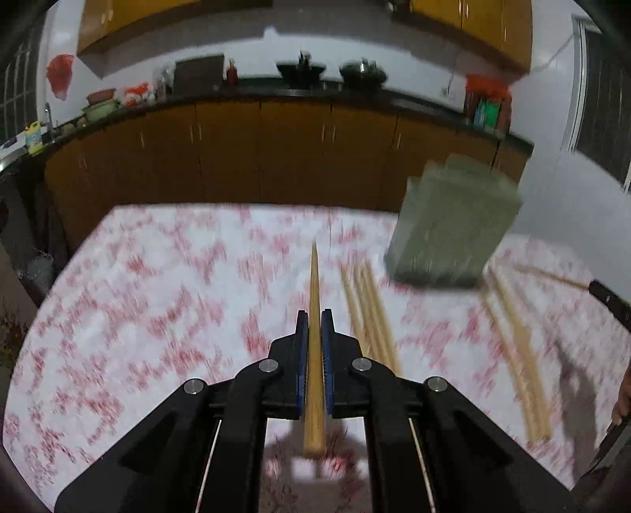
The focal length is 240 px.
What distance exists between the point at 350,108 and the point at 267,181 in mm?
644

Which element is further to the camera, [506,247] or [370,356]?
[506,247]

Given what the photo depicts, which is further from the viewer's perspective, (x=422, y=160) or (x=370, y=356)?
(x=422, y=160)

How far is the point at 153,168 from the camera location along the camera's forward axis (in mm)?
1268

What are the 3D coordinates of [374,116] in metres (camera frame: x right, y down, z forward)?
(0.331, -0.770, 1.157)

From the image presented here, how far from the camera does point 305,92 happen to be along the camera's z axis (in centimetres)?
107.2

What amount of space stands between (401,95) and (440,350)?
1932 mm

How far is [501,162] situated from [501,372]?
175.0 cm

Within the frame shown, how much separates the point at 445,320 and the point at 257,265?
0.23 m

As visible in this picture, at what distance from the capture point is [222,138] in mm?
1206

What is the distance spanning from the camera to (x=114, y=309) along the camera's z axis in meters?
0.20

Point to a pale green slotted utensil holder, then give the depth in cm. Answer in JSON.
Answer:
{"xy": [450, 225], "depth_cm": 21.7}

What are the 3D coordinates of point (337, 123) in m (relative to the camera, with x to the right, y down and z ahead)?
(0.123, -0.723, 1.187)

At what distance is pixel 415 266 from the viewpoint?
0.26 meters

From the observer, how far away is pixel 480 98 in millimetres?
1299

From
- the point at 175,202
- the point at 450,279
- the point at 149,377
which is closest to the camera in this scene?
the point at 149,377

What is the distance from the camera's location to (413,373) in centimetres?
19.6

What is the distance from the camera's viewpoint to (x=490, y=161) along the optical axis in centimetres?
127.6

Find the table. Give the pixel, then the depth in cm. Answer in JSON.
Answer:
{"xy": [158, 296], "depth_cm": 22.9}

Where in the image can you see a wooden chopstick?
(314, 284)
